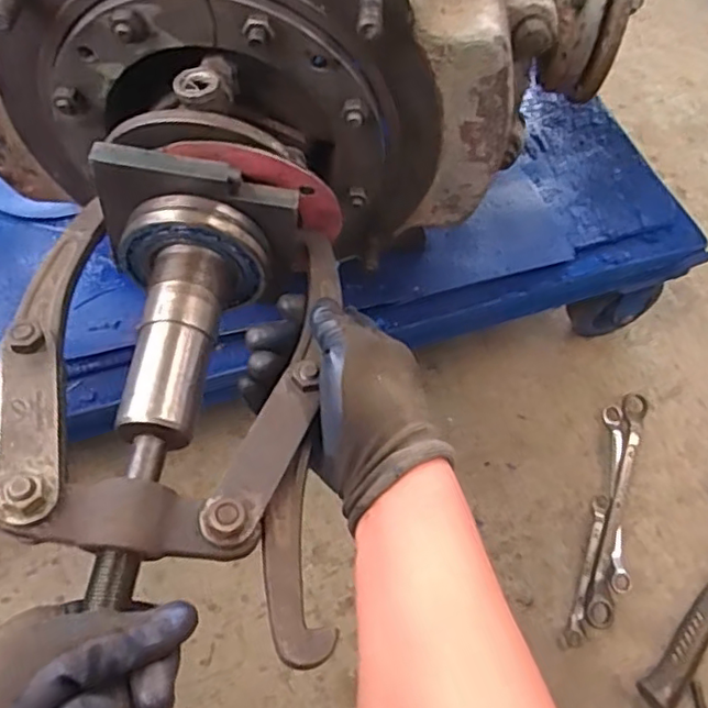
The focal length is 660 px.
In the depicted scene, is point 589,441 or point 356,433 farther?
point 589,441

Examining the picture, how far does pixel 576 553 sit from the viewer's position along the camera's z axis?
821mm

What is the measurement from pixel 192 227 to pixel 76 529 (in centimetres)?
18.7

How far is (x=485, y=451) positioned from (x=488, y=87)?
0.538 metres

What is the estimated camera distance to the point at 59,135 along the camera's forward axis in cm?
50.7

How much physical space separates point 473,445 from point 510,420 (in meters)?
0.070

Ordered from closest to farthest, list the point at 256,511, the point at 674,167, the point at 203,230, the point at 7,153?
the point at 256,511 < the point at 203,230 < the point at 7,153 < the point at 674,167

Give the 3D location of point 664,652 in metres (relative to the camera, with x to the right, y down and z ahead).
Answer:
(0.365, 0.351, 0.766)

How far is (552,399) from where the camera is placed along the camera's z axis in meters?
0.933

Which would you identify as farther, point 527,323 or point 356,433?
point 527,323

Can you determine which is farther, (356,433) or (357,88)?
(357,88)

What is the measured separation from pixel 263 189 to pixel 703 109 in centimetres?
120.3

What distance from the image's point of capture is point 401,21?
0.429 meters

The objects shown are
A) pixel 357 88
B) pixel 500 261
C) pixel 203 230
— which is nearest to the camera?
pixel 203 230

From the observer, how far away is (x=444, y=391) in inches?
36.44

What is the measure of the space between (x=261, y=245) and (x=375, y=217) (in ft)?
0.527

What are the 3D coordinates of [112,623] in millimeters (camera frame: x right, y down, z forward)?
(-111, 125, 314)

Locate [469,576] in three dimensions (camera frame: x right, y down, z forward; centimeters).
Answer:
(5.6, 10.8, 31.8)

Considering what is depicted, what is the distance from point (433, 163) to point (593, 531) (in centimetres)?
53.9

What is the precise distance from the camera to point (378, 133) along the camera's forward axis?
498 mm

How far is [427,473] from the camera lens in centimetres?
36.4

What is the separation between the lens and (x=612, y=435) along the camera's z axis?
89.6 centimetres

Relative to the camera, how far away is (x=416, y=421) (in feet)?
1.251
